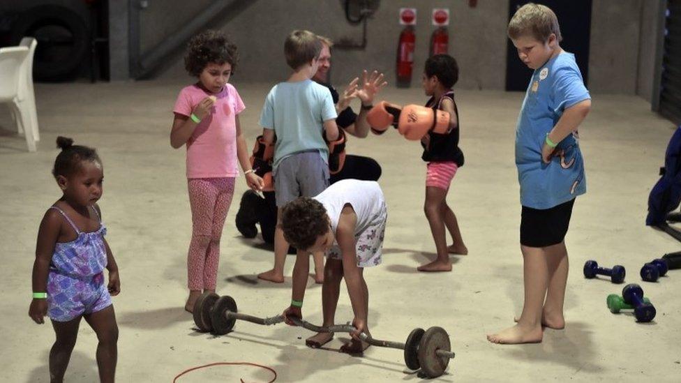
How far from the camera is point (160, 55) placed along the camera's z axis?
80.7 feet

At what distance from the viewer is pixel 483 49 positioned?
24362mm

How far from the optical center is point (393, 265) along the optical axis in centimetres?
1028

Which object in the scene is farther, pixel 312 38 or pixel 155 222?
pixel 155 222

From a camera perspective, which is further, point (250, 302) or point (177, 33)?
point (177, 33)

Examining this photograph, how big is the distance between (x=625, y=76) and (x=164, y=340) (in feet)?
55.1

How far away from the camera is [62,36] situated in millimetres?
24232

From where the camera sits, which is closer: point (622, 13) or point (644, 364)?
point (644, 364)

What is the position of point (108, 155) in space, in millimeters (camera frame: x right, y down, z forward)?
(-1893, -296, 15595)

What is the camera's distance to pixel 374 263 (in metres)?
7.75

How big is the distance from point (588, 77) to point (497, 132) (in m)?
6.03

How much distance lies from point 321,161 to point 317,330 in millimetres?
1684

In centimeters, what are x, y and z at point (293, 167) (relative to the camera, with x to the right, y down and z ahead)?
(-22, -12, 903)

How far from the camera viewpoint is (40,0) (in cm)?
2495

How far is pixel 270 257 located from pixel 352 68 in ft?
47.1

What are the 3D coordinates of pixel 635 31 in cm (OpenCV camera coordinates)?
(369, -201, 2396)

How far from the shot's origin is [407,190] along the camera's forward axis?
44.7ft

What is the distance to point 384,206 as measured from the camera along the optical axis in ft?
26.1

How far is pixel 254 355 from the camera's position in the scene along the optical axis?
25.3ft

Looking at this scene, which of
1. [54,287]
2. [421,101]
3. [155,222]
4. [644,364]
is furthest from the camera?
[421,101]

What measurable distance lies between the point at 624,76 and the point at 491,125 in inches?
213

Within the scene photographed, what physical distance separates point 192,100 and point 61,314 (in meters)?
2.14

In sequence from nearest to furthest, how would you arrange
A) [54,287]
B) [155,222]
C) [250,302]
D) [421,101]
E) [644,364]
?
[54,287] < [644,364] < [250,302] < [155,222] < [421,101]
